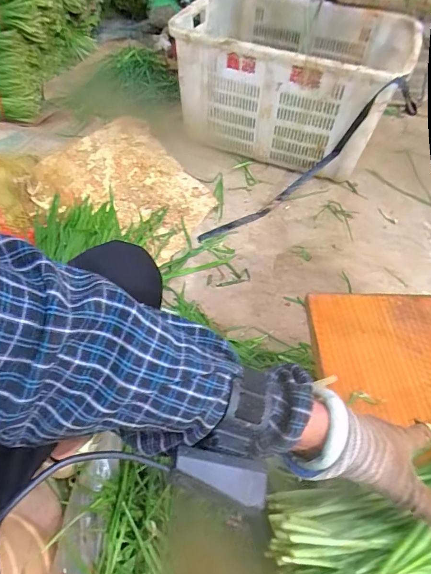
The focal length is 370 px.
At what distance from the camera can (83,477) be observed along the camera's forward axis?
60.4cm

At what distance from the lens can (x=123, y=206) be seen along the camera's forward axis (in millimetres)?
1050

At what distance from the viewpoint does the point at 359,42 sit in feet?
3.837

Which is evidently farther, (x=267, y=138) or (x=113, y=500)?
(x=267, y=138)

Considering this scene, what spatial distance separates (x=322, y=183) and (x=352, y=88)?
0.285 m

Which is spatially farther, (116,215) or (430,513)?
(116,215)

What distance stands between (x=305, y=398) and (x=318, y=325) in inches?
10.63

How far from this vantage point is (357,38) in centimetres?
116.6

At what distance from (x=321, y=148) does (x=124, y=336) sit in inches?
40.48

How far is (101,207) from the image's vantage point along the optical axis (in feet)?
3.371

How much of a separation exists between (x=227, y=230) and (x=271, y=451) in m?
0.809

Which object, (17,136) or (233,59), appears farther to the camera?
(17,136)

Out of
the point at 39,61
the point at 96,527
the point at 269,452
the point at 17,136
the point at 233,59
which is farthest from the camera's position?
the point at 39,61

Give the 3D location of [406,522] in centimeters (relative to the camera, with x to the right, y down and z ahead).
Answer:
(16.5, 20.5, 32.3)

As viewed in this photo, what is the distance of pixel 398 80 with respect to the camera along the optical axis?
904 mm

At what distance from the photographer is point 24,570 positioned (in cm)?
49.2

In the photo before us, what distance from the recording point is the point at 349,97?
944 mm

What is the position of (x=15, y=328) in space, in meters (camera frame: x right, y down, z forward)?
(-0.109, 0.023, 0.203)

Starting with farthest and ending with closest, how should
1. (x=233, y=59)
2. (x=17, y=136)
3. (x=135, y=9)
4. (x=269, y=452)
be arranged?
(x=135, y=9) → (x=17, y=136) → (x=233, y=59) → (x=269, y=452)

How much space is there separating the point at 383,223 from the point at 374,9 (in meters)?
0.629

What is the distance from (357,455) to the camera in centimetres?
29.0

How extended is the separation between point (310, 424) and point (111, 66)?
1.334 m

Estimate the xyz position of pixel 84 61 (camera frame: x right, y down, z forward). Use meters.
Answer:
(-0.469, -0.808, 1.354)
